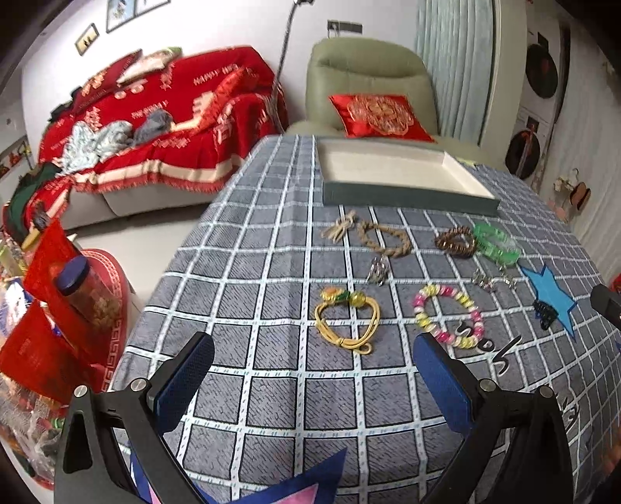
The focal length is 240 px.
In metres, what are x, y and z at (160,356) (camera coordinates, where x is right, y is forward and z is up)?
(-0.121, 0.151, -0.072)

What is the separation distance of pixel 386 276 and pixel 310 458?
0.551 ft

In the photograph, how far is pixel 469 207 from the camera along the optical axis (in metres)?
0.30

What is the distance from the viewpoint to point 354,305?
0.19 m

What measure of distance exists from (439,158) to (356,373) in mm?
490

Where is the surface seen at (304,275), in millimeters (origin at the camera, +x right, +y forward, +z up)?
(-8, 218, -9)

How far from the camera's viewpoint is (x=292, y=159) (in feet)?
1.35

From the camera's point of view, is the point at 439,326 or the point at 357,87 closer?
the point at 439,326

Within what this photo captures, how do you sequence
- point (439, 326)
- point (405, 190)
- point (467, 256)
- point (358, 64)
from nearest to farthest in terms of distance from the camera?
point (439, 326) < point (467, 256) < point (405, 190) < point (358, 64)

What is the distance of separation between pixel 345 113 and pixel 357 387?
3.691 ft

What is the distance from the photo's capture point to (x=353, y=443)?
0.12 meters

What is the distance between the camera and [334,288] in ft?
0.65

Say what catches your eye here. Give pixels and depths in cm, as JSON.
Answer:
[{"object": "table", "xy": [272, 407], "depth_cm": 13.6}]

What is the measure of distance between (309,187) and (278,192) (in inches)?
1.87

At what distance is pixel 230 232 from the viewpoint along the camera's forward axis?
0.862ft

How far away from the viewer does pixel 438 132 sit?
117.7 centimetres

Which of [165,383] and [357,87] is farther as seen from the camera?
[357,87]

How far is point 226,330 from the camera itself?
17.7 centimetres
